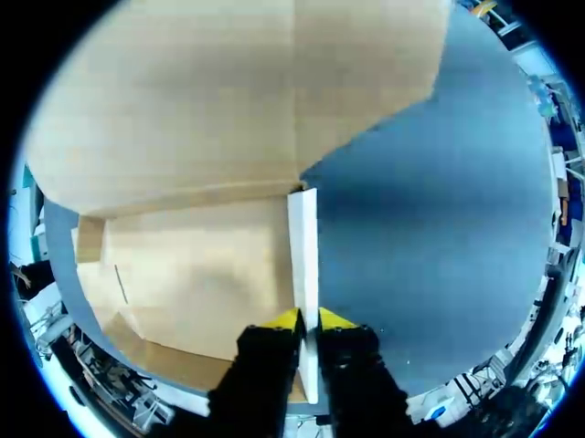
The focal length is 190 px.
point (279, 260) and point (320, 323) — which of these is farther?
point (279, 260)

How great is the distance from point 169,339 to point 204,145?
7.07 inches

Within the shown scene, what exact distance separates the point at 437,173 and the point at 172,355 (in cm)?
27.6

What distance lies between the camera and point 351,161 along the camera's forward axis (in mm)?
108

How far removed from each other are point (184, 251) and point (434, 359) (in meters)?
0.262

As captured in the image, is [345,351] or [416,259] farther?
[416,259]

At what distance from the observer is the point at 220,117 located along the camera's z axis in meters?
0.100

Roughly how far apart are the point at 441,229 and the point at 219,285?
0.162m

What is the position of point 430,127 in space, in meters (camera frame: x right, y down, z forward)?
(0.091, -0.078, 0.102)

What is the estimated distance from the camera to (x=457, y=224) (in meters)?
0.114

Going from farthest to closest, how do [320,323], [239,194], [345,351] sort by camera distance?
[239,194] → [320,323] → [345,351]

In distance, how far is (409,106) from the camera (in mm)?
99

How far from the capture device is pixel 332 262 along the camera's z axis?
0.118 meters

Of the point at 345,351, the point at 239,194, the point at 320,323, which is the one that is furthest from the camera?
the point at 239,194

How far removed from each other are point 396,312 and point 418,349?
2.49 inches

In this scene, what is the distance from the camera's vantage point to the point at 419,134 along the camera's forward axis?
0.103 metres

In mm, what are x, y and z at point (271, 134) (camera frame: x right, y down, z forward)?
(-21, -59, 102)

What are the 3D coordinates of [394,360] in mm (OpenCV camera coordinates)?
(83, 119, 137)

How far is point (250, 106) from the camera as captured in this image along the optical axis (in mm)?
99

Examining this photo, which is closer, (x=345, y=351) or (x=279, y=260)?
(x=345, y=351)

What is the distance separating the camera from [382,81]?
96mm

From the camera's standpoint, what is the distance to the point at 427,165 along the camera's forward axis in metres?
0.107

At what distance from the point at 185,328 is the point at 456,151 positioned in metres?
0.269
